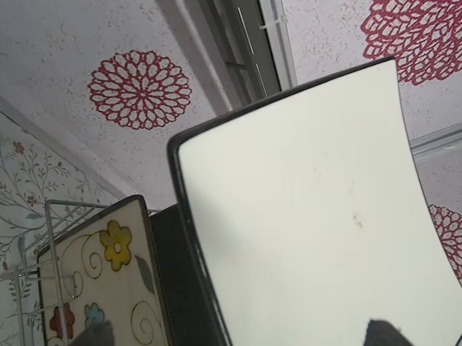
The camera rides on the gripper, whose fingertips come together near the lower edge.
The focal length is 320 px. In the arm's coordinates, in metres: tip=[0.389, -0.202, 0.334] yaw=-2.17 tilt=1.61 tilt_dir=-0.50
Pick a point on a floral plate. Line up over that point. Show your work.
Floral plate: pixel (115, 293)
Spot straight below the gripper: left of the image
Gap right in the image ≈ 0.103 m
Gap up in the image ≈ 0.194 m
Image right, in the arm's axes = (cos(yaw), sin(yaw)) = (cos(-2.17), sin(-2.17)) = (-0.564, -0.826)
Image up, in the arm's axes = (-sin(yaw), cos(yaw)) = (0.826, -0.564)
Move = gap right × image right + gap up × image up = 0.103 × (-0.564, -0.826) + 0.194 × (0.826, -0.564) = (0.102, -0.194) m
Goal = tip + move = (0.389, -0.202) + (0.102, -0.194) = (0.491, -0.396) m
Distance to move = √(0.102² + (-0.194)²) = 0.219 m
Lined up before the move (within 0.02 m)? 0.219 ≥ 0.02, so no
